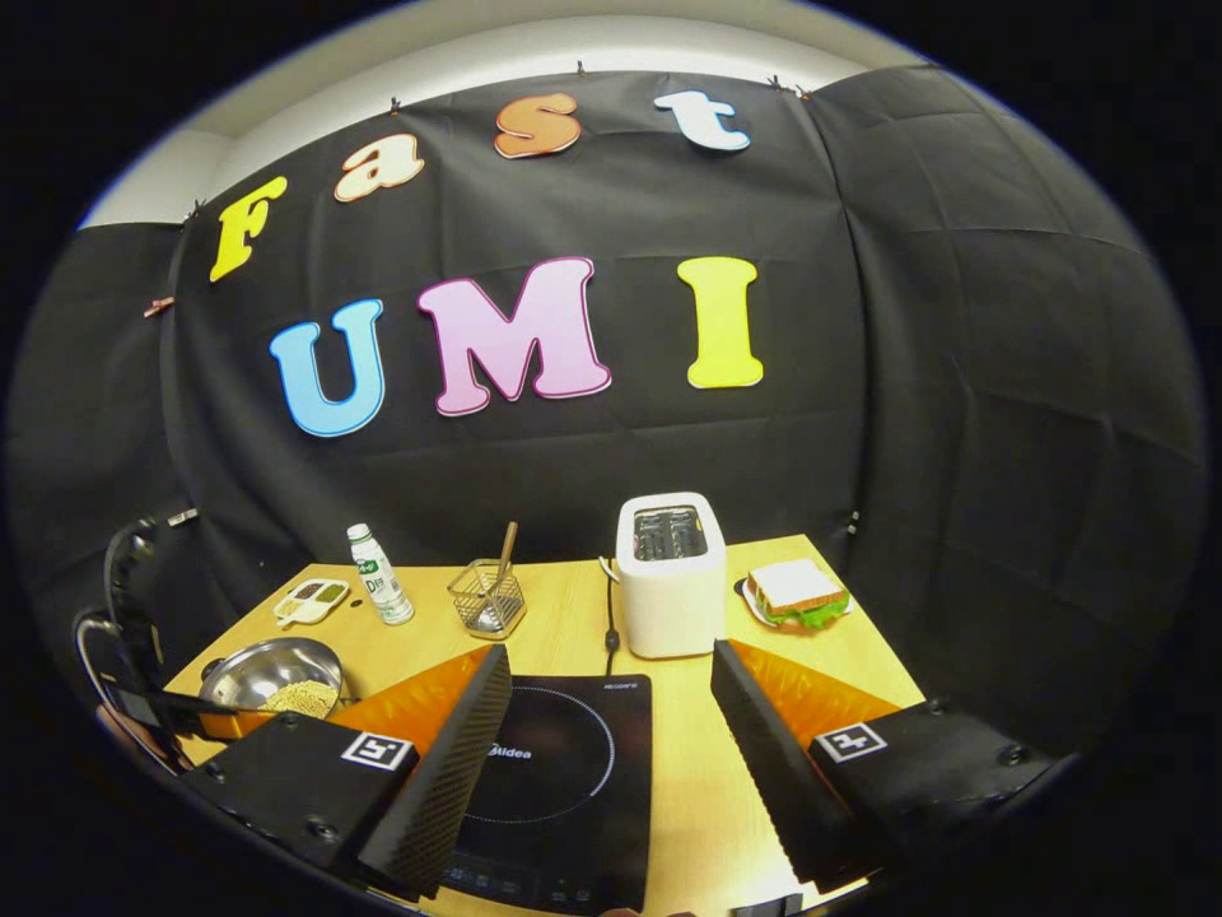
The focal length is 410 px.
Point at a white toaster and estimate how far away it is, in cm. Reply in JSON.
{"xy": [668, 536], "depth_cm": 50.5}
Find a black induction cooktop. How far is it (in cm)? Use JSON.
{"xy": [549, 762], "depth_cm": 28.1}
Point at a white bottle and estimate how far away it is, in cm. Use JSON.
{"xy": [374, 568], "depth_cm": 57.6}
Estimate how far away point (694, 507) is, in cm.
58.2
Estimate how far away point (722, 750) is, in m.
0.306
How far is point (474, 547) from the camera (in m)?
0.924
